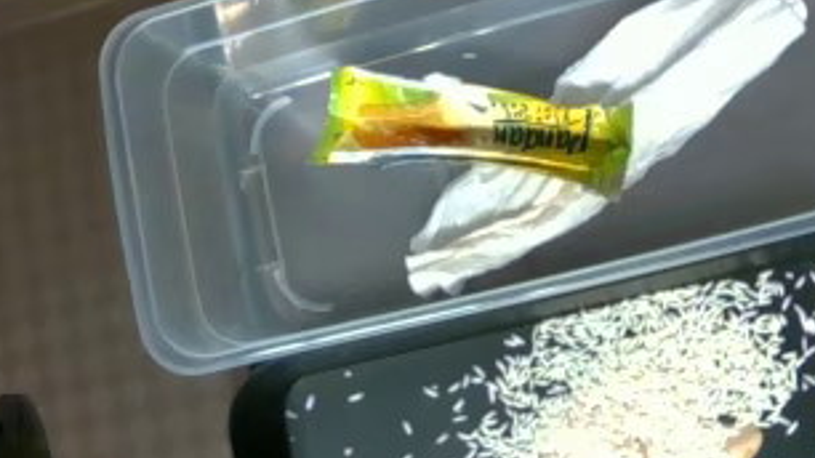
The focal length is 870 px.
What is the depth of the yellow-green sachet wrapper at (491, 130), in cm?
36.9
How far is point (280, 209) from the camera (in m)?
0.397
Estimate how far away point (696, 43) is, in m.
0.359
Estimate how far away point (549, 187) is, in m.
0.359
